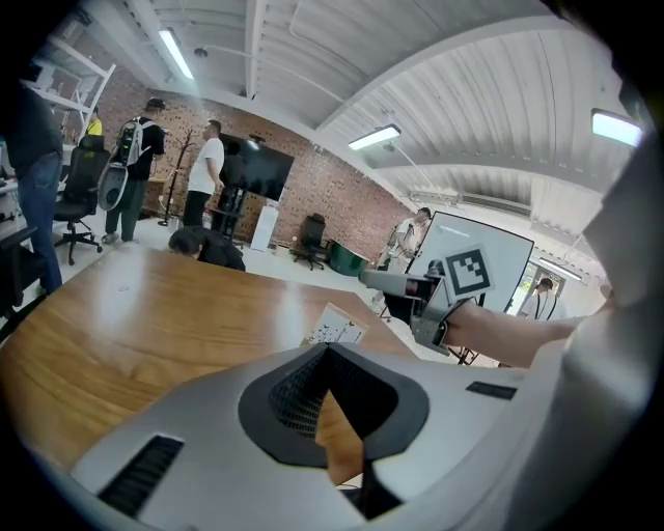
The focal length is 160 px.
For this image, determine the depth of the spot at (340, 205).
around 3.62m
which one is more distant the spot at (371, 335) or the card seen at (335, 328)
the spot at (371, 335)
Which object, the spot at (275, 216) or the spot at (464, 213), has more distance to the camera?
the spot at (464, 213)
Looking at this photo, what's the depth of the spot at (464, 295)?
around 0.16m
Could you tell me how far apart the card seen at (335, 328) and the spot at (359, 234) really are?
around 4.07m
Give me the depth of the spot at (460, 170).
around 2.16m
